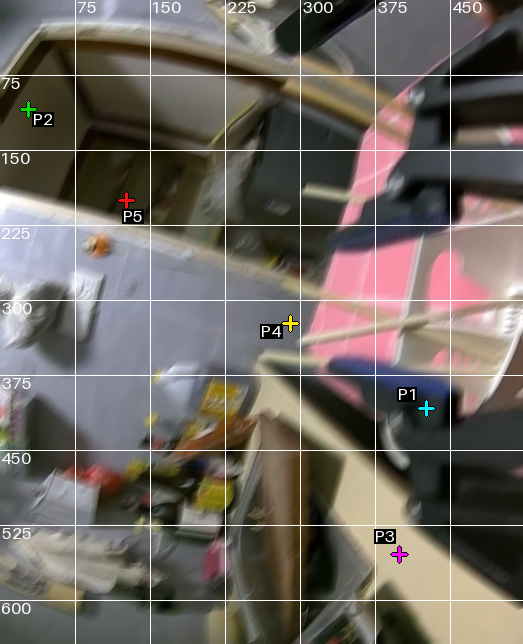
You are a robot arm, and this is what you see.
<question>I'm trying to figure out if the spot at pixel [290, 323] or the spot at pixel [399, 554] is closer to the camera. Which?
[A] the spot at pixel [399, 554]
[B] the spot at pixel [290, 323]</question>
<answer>[A]</answer>
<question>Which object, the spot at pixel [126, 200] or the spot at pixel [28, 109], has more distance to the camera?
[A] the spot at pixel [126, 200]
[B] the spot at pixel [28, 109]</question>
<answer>[A]</answer>
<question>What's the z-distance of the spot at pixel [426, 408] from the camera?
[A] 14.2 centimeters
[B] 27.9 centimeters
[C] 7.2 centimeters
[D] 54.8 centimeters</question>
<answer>[C]</answer>
